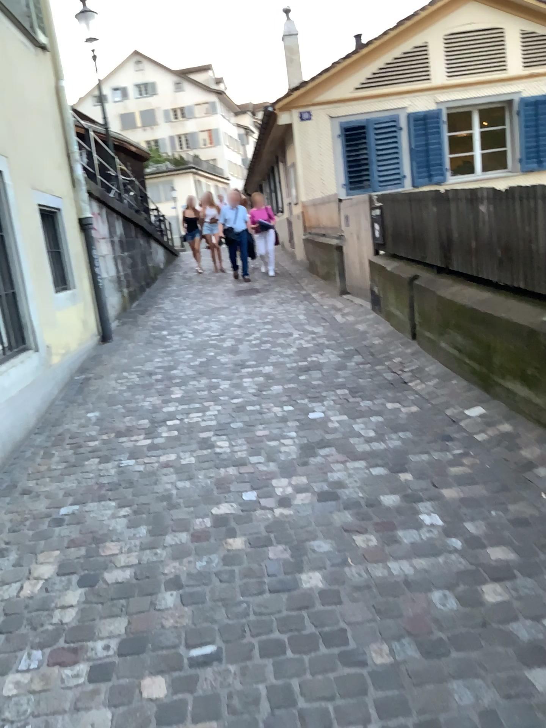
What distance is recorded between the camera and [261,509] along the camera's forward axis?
9.10 ft

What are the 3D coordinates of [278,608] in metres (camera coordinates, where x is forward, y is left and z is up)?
(2.07, -0.02, -0.86)

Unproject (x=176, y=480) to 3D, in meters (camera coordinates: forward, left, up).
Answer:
(3.16, 0.50, -0.65)

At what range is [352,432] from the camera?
3590 mm

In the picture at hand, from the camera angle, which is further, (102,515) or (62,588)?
(102,515)

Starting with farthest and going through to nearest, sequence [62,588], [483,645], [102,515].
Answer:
[102,515]
[62,588]
[483,645]

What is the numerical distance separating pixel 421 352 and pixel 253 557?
116 inches

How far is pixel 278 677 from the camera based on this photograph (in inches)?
70.1

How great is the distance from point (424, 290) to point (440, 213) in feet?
1.94

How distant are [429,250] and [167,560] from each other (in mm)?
3372

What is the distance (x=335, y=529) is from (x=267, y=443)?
3.50ft

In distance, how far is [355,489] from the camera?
2891 millimetres

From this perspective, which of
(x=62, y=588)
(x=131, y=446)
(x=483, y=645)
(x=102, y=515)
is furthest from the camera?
(x=131, y=446)

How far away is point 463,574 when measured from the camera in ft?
7.15

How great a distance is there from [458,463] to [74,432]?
8.10 ft

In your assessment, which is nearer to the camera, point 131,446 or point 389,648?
point 389,648

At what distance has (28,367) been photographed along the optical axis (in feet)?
14.7

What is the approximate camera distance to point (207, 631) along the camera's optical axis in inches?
78.5

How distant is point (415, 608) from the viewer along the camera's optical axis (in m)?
2.02

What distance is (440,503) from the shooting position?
2.68m

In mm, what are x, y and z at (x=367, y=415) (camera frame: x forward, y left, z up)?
(3830, -600, -373)

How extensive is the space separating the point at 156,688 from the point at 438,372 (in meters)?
3.15
